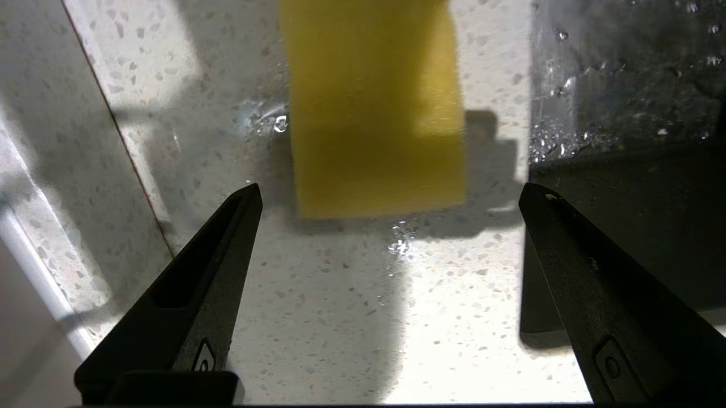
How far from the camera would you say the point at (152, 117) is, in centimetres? 13.5cm
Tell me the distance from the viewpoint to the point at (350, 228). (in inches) 6.3in
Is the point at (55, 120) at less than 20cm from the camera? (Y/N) Y
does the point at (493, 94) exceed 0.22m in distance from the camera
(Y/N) N
